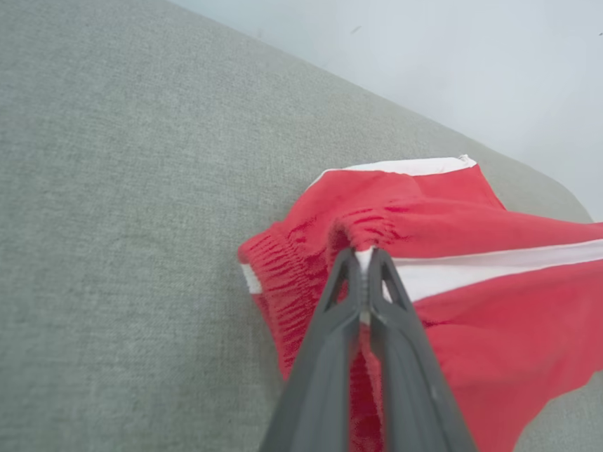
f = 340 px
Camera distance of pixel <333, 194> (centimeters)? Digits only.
20.9
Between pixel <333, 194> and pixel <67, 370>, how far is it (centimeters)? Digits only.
15.0
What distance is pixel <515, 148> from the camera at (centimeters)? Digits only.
70.9
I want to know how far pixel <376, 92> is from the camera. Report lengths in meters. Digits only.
0.586
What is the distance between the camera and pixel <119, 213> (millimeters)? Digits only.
165
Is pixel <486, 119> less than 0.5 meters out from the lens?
Nope.
